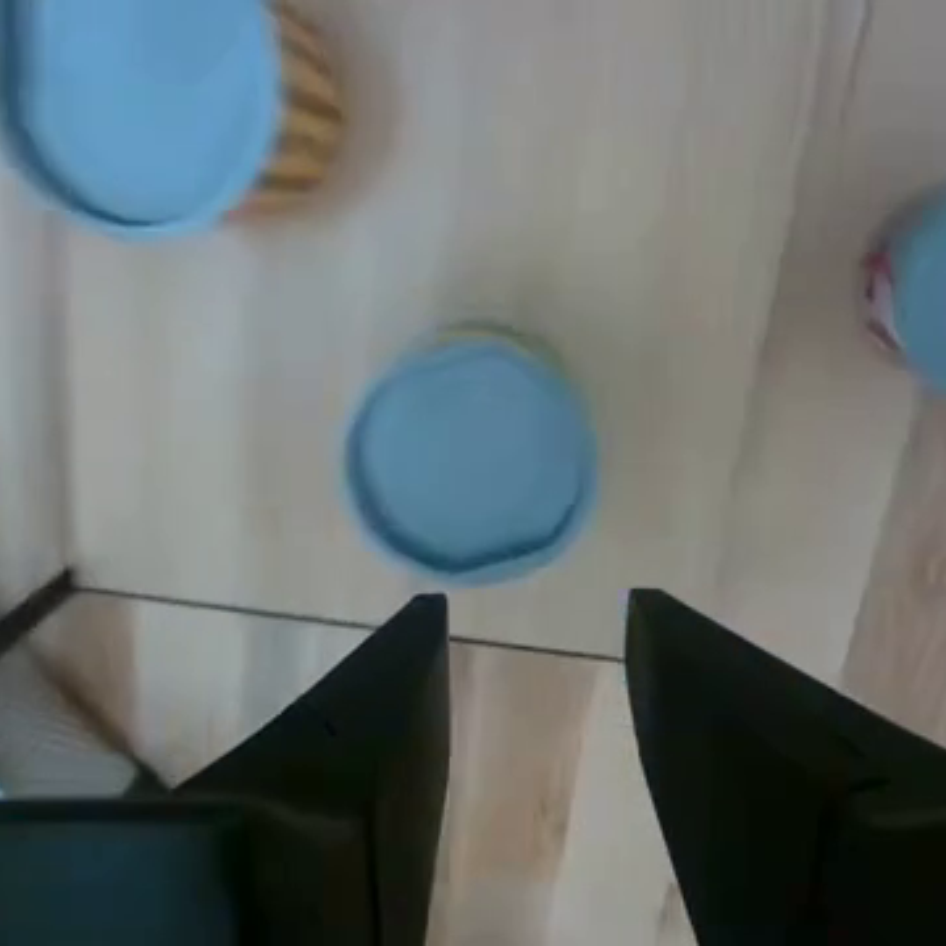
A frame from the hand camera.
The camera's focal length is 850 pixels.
(1) how far do I still have to push forward to be even with the blue-lidded can
Solution: 11.4 cm
(2) How far should you strafe to line up with the blue-lidded can?
Solution: left 0.7 cm
